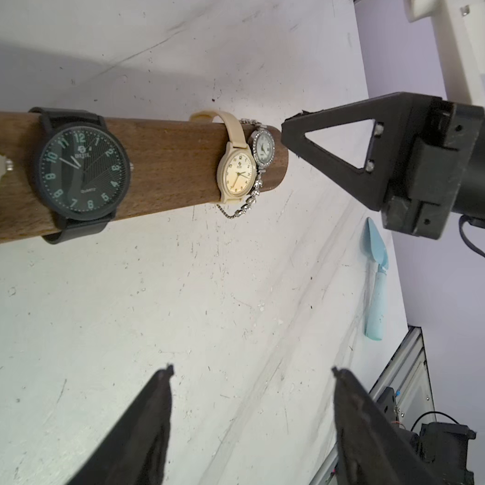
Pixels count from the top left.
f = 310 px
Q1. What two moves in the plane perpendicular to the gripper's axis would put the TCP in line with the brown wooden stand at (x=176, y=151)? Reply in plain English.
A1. The gripper should go 1.8 in left and 1.4 in up.

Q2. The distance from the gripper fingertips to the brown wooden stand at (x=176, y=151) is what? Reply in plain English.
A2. 5.0 in.

